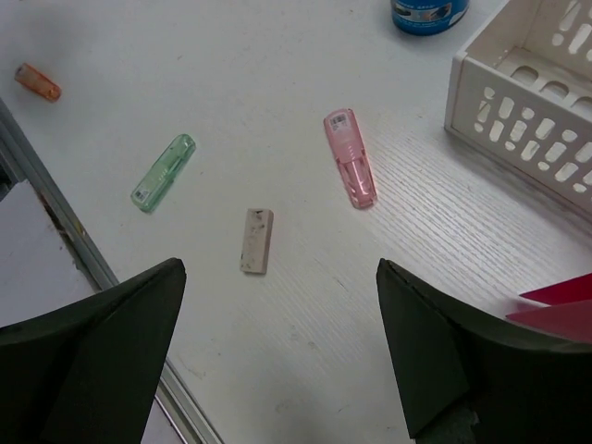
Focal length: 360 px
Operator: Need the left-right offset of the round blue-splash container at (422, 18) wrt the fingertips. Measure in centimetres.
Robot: 10.6 centimetres to the right
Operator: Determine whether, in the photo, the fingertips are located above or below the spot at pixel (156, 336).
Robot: above
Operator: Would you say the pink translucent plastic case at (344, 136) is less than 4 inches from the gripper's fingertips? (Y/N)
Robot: N
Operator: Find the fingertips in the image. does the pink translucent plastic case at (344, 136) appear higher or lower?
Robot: higher
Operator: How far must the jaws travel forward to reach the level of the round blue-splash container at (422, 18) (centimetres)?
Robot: 23.3 centimetres
